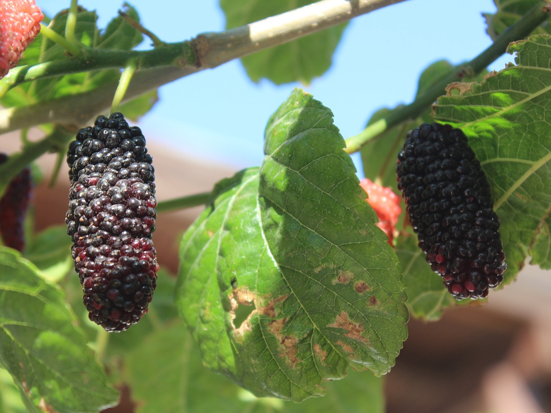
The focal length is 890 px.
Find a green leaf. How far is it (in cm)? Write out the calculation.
Pixel: (293, 266)
Edges: (291, 397), (298, 90)
Apparent span = √((298 − 291)² + (397 − 90)²) = 307 px
Physical span ≈ 4.4 cm
Distance from the camera = focal length × physical span ÷ apparent span = 890 × 4.4 ÷ 307 = 12.8 cm
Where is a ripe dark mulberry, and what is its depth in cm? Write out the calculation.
Pixel: (112, 220)
Edges: (106, 117), (119, 330)
Apparent span = √((119 − 106)² + (330 − 117)²) = 213 px
Physical span ≈ 2.8 cm
Distance from the camera = focal length × physical span ÷ apparent span = 890 × 2.8 ÷ 213 = 11.7 cm
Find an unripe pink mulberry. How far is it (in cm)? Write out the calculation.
Pixel: (384, 206)
Edges: (367, 178), (392, 244)
Apparent span = √((392 − 367)² + (244 − 178)²) = 71 px
Physical span ≈ 1.3 cm
Distance from the camera = focal length × physical span ÷ apparent span = 890 × 1.3 ÷ 71 = 16.3 cm
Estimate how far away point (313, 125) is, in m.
0.127
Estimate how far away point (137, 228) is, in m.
0.118
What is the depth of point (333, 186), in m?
0.125
